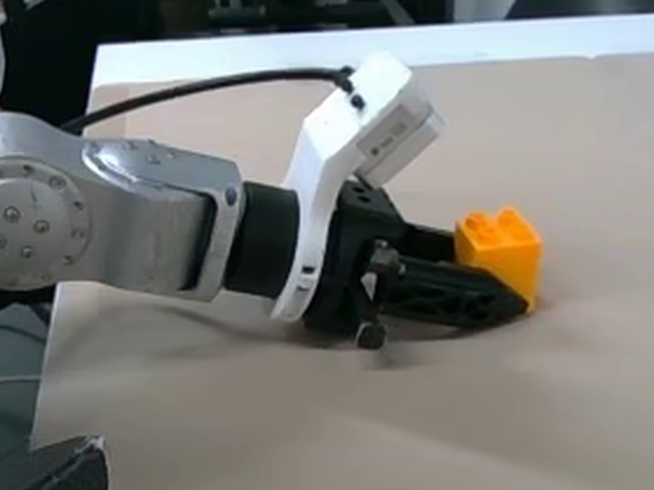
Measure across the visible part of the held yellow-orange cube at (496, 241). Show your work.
Actual size ≈ 4.2 cm
Opposite edges: (462, 218), (539, 271)
Size in pixels = sqrt((539 - 462)^2 + (271 - 218)^2) = 93 px
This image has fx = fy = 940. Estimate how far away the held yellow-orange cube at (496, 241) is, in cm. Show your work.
Depth = focal length * actual size / size in pixels = 940 * 4.2 / 93 = 42.5 cm
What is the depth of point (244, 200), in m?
0.378
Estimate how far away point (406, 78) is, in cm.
36.4
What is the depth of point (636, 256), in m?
0.476
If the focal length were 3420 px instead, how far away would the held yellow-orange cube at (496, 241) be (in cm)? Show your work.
Depth = focal length * actual size / size in pixels = 3420 * 4.2 / 93 = 154.5 cm
